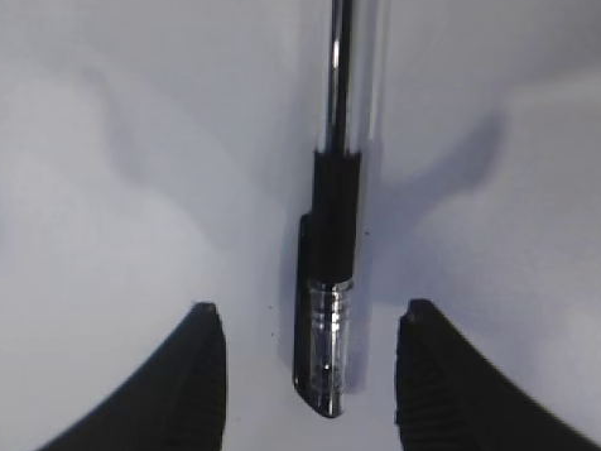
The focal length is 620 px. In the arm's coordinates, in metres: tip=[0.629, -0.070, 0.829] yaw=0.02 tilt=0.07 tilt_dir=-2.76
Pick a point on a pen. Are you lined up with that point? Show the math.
Pen: at (335, 228)
Where the gripper would land: (313, 261)
Error right in the picture ~ 0.004 m
Error up in the picture ~ 0.008 m
Picture right, in the arm's axes = (cos(yaw), sin(yaw)) = (cos(0.02), sin(0.02)) = (1.000, 0.020)
Picture up, in the arm's axes = (-sin(yaw), cos(yaw)) = (-0.020, 1.000)
Move = error right * picture right + error up * picture up = 0.004 * (1.000, 0.020) + 0.008 * (-0.020, 1.000) = (0.004, 0.008) m
Target = tip + move = (0.629, -0.070) + (0.004, 0.008) = (0.633, -0.062) m
Length of the move = sqrt(0.004**2 + 0.008**2) = 0.009 m
Lined up (within 0.02 m)? 0.009 < 0.02, so yes
